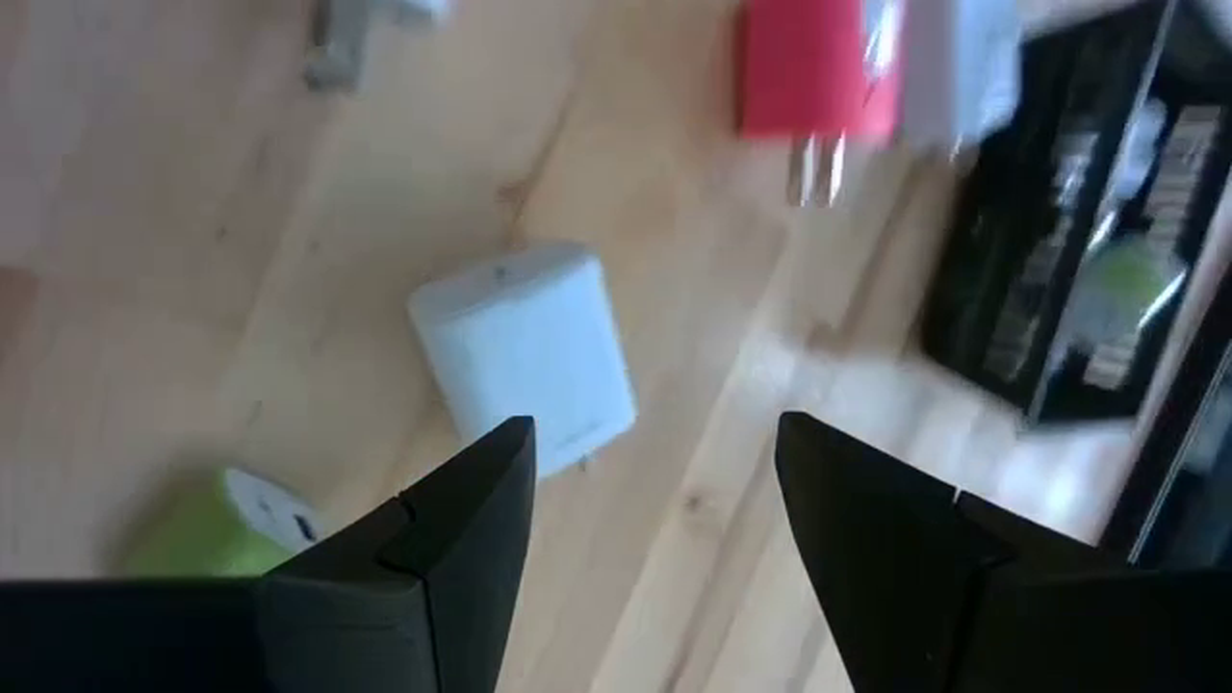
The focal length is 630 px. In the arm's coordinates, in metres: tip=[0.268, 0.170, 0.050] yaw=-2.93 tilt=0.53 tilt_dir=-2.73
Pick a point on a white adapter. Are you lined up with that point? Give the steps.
White adapter: at (514, 324)
Going straight down, the gripper lands at: (581, 392)
Gap right in the picture ≈ -0.015 m
Gap up in the picture ≈ 0.017 m
Picture right, in the arm's axes = (cos(yaw), sin(yaw)) = (cos(-2.93), sin(-2.93)) = (-0.978, -0.210)
Picture up, in the arm's axes = (-sin(yaw), cos(yaw)) = (0.210, -0.978)
Move = gap right · picture right + gap up · picture up = -0.015 · (-0.978, -0.210) + 0.017 · (0.210, -0.978) = (0.018, -0.013) m
New position = tip + move = (0.268, 0.170) + (0.018, -0.013) = (0.286, 0.157) m
Distance to move = √(0.018² + (-0.013)²) = 0.022 m
Lined up (within 0.02 m)? 0.022 ≥ 0.02, so no
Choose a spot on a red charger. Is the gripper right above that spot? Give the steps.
Red charger: at (822, 60)
Going straight down, the gripper lands at: (581, 392)
Gap right in the picture ≈ 0.067 m
Gap up in the picture ≈ 0.075 m
Picture right, in the arm's axes = (cos(yaw), sin(yaw)) = (cos(-2.93), sin(-2.93)) = (-0.978, -0.210)
Picture up, in the arm's axes = (-sin(yaw), cos(yaw)) = (0.210, -0.978)
Move = gap right · picture right + gap up · picture up = 0.067 · (-0.978, -0.210) + 0.075 · (0.210, -0.978) = (-0.050, -0.087) m
New position = tip + move = (0.268, 0.170) + (-0.050, -0.087) = (0.218, 0.083) m
Distance to move = √((-0.050)² + (-0.087)²) = 0.100 m
Lined up (within 0.02 m)? 0.100 ≥ 0.02, so no
